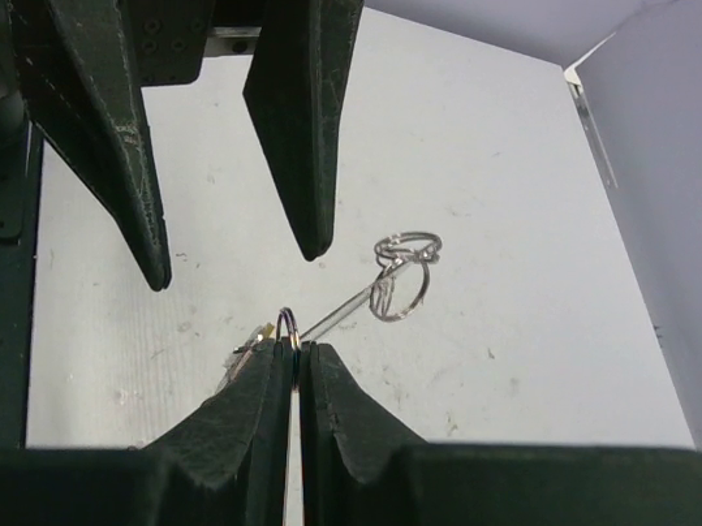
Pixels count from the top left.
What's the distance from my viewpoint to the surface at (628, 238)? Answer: The surface at (628, 238) is at a depth of 80.4 centimetres.
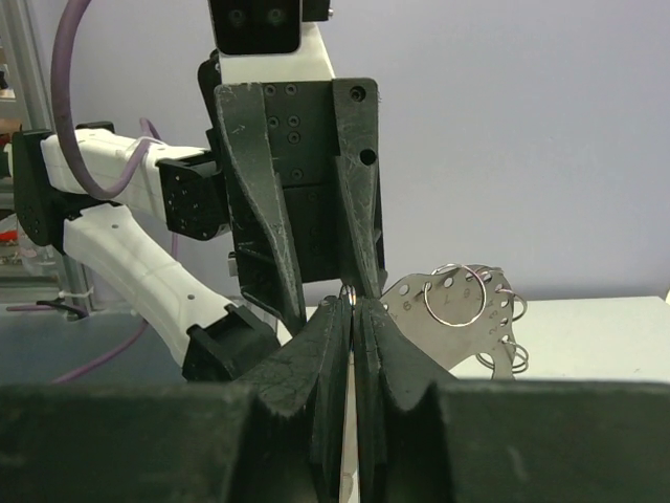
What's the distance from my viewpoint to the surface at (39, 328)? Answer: The surface at (39, 328) is at a depth of 67.8 centimetres.
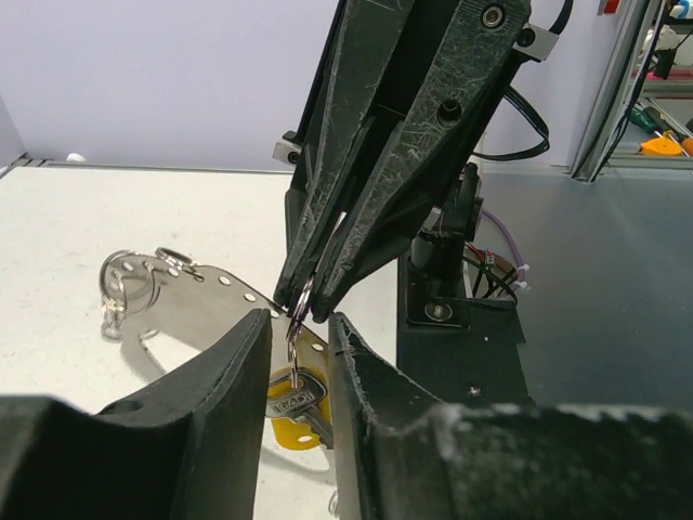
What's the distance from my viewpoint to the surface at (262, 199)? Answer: The surface at (262, 199) is at a depth of 74.1 centimetres.
